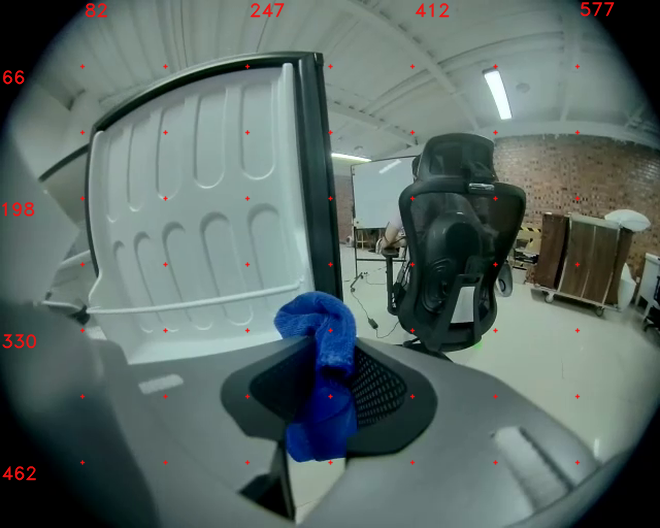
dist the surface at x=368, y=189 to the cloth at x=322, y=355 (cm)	224
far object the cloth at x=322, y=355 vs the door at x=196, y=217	door
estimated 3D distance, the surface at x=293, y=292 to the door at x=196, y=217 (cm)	15
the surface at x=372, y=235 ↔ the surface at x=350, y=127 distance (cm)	220
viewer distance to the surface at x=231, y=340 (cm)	19
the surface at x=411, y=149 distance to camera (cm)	308
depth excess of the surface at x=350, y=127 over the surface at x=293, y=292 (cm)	226
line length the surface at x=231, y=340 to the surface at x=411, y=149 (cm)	456
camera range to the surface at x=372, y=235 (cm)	298
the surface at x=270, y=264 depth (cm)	18
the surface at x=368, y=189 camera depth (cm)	200
